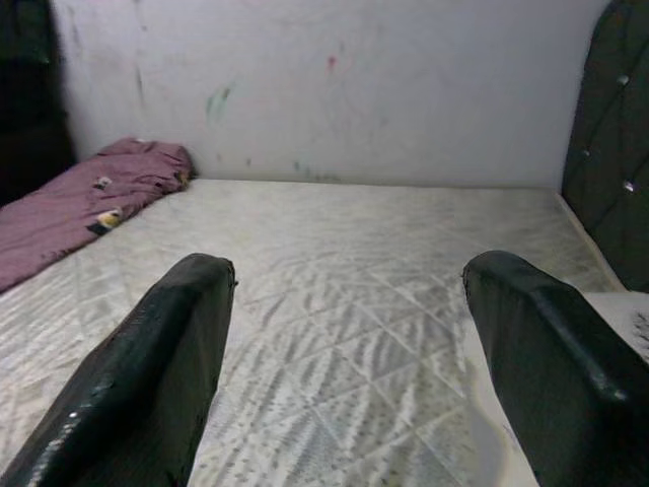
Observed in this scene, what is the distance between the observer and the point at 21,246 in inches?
41.79

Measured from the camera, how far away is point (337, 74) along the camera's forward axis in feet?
4.153

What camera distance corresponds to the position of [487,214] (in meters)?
1.082

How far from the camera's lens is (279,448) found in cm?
51.9

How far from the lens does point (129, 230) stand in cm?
116.0

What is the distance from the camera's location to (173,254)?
39.80 inches

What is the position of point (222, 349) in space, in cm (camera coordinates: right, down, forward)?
(-2.4, 2.5, 9.5)

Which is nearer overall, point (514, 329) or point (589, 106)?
point (514, 329)

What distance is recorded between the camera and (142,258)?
1007mm

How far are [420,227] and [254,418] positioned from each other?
0.651 metres

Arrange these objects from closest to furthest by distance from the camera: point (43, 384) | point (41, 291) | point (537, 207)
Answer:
point (43, 384) → point (41, 291) → point (537, 207)

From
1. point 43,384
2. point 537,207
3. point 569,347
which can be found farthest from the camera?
point 537,207

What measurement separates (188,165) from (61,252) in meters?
0.579

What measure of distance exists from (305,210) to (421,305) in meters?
0.541

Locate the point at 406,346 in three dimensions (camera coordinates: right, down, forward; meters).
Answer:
(0.132, 0.175, 0.671)

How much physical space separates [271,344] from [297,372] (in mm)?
84

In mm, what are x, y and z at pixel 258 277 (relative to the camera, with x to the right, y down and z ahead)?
(-144, 83, 885)

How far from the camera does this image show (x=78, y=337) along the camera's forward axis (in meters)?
0.748

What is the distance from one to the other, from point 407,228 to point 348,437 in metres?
0.616

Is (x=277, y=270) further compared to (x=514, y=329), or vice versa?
(x=277, y=270)

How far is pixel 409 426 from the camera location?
539mm

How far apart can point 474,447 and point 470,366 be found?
9.7 centimetres
